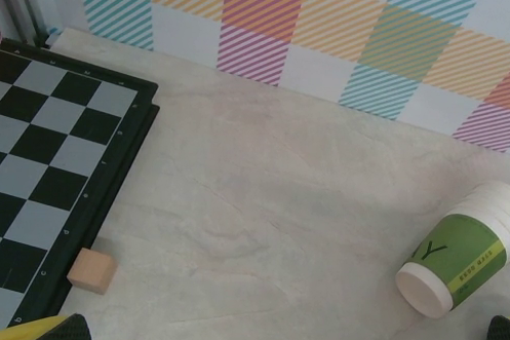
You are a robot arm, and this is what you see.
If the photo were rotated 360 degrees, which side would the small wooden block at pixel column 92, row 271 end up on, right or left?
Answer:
left
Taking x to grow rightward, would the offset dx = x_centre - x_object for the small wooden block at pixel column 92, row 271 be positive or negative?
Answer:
positive
